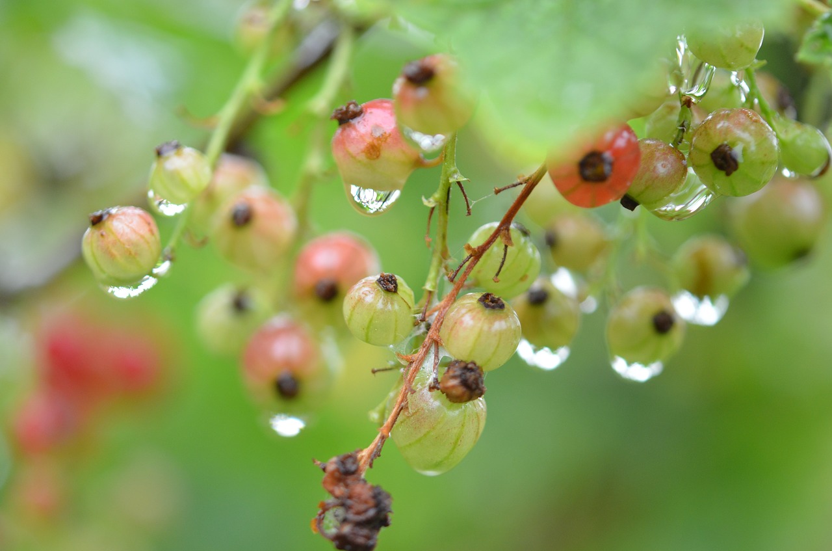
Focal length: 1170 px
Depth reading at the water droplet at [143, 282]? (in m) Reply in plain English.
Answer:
The water droplet at [143, 282] appears at a camera distance of 0.127 m.
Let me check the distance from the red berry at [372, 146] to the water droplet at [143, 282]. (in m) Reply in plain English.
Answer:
From the red berry at [372, 146] to the water droplet at [143, 282] it is 0.032 m.
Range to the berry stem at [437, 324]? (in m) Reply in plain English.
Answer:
The depth of the berry stem at [437, 324] is 0.110 m.
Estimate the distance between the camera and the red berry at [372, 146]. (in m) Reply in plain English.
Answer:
The distance between the lens and the red berry at [372, 146] is 0.114 m.
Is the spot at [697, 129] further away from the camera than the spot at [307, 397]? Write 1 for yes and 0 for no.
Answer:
0
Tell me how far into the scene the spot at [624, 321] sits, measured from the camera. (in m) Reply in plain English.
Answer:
The scene depth at the spot at [624, 321] is 0.136 m.
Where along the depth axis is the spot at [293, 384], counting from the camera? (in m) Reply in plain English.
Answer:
Seen from the camera, the spot at [293, 384] lies at a depth of 0.150 m.
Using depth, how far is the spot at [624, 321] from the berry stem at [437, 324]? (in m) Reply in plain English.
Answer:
The segment joining the spot at [624, 321] and the berry stem at [437, 324] has a length of 0.034 m.
